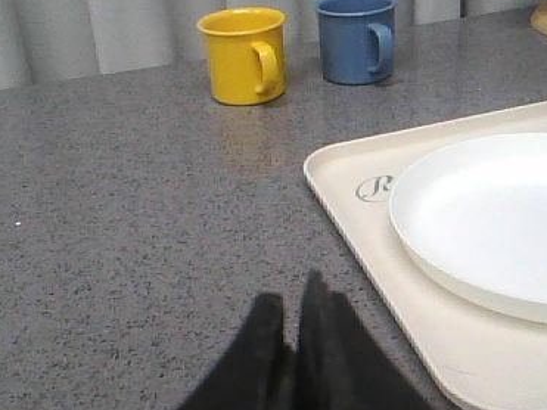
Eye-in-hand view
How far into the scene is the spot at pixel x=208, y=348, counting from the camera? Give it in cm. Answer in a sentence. Relative to the camera, the spot at pixel x=208, y=348 sits at a depth of 35.7 centimetres.
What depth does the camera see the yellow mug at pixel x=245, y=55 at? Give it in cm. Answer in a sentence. The camera is separated from the yellow mug at pixel x=245, y=55 by 60.7 centimetres.
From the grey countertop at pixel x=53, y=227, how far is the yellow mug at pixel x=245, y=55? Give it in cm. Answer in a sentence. The actual distance between the grey countertop at pixel x=53, y=227 and the yellow mug at pixel x=245, y=55 is close to 22.5 centimetres.
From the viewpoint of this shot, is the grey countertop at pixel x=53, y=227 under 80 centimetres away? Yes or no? yes
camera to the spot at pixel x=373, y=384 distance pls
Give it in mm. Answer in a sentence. Along the camera's viewing axis, the spot at pixel x=373, y=384 is 89 millimetres out.
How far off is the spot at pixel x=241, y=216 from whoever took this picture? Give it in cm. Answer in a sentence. The estimated depth of the spot at pixel x=241, y=216 from the camera is 46.7 centimetres.
